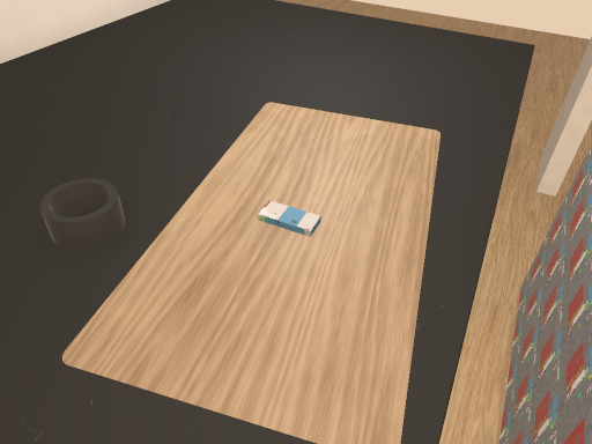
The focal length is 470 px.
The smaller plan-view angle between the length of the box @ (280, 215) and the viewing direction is 67 degrees.
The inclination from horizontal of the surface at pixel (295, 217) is 0 degrees.
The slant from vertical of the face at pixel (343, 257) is 90 degrees.
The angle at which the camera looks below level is 39 degrees.
